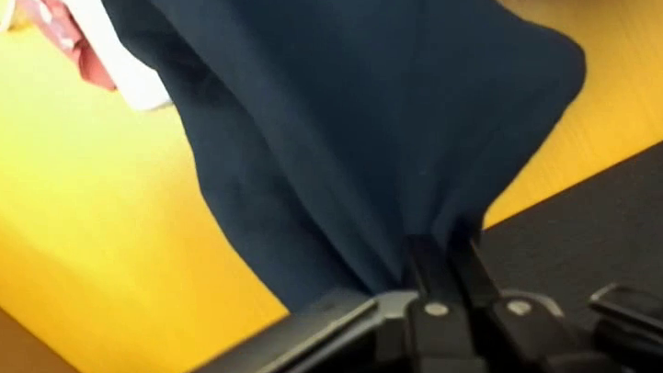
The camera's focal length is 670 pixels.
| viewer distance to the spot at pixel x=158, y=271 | 66 cm |
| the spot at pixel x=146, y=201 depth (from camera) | 64 cm |
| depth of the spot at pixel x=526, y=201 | 59 cm |
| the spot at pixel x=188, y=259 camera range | 65 cm |
